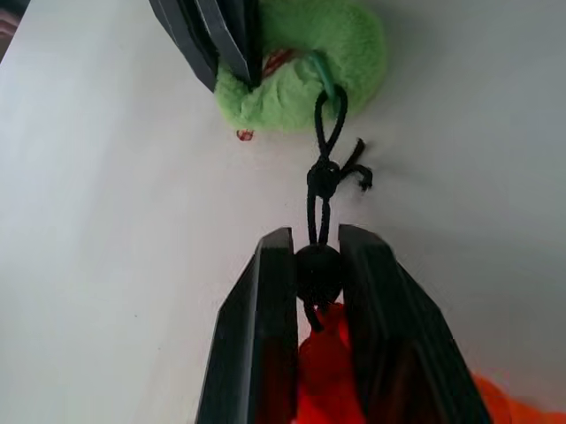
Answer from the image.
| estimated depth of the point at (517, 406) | 0.074m |
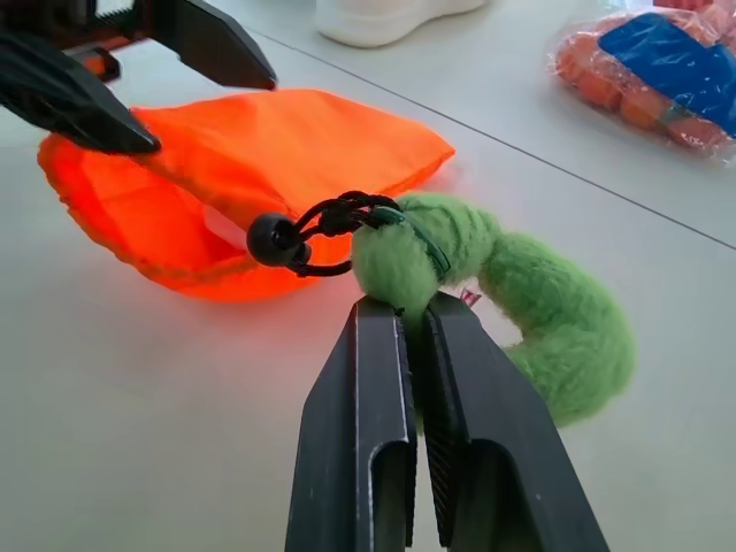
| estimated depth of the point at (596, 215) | 0.280m |
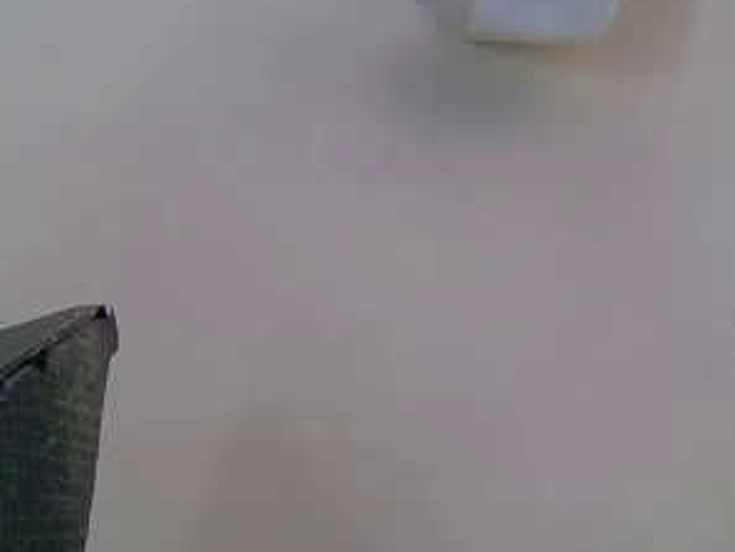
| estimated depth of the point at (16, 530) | 0.071m |
